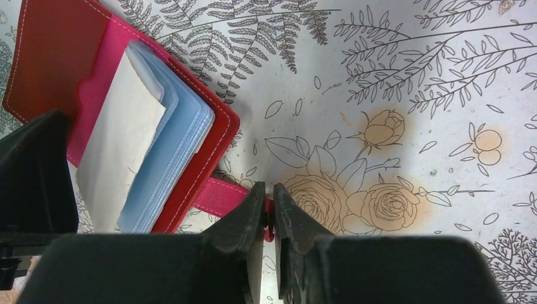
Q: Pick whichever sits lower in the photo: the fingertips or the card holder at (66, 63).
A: the fingertips
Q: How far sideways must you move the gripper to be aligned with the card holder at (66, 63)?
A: 0.127 meters to the left
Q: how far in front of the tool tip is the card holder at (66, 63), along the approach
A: 0.070 meters
